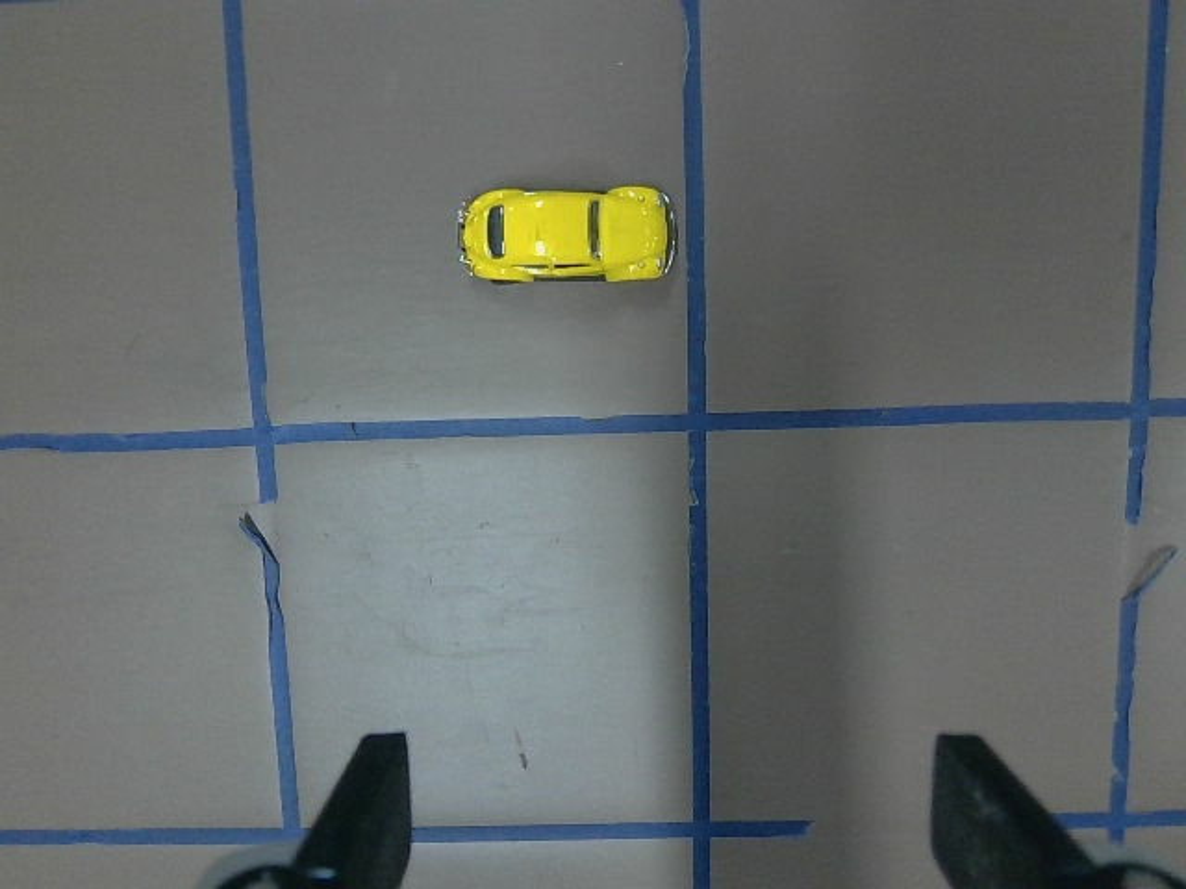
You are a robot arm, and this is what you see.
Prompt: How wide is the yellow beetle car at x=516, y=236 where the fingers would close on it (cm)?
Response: Roughly 4.3cm.

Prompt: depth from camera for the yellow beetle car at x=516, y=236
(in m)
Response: Roughly 0.430m.

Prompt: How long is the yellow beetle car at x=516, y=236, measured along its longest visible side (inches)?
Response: Roughly 4.4in.

